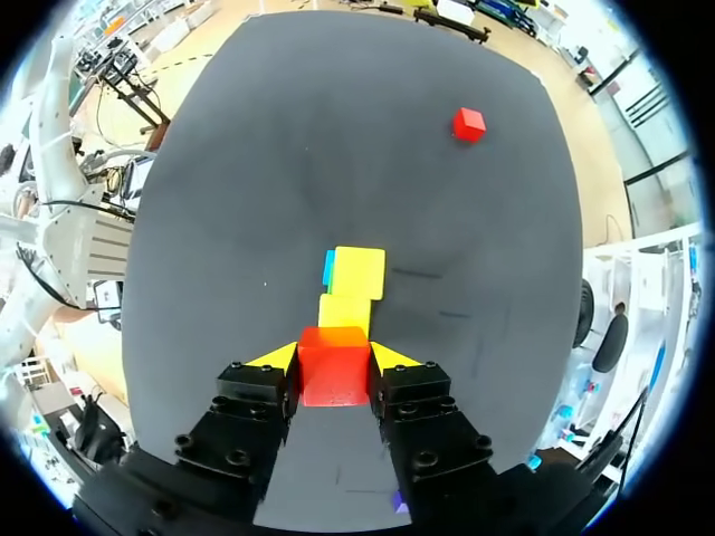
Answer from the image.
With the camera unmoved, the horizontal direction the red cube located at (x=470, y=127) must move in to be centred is left.
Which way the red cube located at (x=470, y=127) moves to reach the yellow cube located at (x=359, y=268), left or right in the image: left.
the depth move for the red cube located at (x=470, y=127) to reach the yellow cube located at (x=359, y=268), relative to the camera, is closer
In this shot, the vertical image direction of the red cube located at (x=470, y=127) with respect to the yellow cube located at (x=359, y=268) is up.
